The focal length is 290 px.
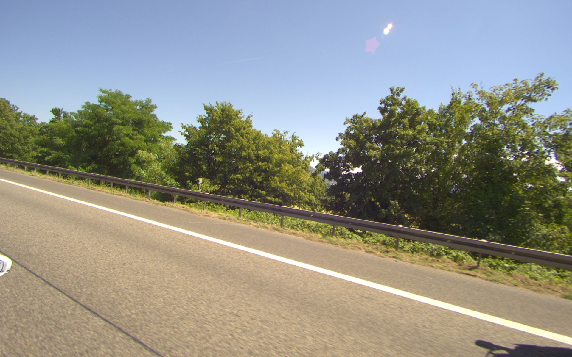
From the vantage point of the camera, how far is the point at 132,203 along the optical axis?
495 inches

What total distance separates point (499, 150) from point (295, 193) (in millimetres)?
10349

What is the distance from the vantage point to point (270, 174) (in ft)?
62.0

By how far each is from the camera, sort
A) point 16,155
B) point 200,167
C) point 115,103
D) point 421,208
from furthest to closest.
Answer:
point 16,155 → point 115,103 → point 200,167 → point 421,208

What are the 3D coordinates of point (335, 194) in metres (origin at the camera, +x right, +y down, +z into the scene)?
(2.33, 0.35, 14.16)

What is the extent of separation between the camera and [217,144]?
59.1ft

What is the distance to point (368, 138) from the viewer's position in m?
14.6

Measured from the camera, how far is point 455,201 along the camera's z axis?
12.7 metres

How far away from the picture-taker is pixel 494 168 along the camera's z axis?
1213cm

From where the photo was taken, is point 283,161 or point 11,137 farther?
point 11,137

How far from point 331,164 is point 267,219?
4110mm

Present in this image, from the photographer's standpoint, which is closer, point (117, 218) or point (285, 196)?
point (117, 218)

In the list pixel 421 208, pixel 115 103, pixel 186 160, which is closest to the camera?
pixel 421 208

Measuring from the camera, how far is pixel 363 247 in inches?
344

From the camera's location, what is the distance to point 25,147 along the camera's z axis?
35.1 meters

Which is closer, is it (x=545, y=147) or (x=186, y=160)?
(x=545, y=147)

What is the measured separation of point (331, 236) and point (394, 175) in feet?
16.8

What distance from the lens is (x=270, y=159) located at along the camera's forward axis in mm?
19591

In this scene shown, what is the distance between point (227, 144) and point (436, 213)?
1201 centimetres

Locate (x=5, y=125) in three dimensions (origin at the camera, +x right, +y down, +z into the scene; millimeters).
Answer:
(-36436, -7519, 37955)

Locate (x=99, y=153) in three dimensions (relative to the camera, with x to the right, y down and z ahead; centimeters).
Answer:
(-1743, -296, 2724)

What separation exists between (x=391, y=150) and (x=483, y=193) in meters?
3.94

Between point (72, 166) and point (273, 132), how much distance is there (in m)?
18.5
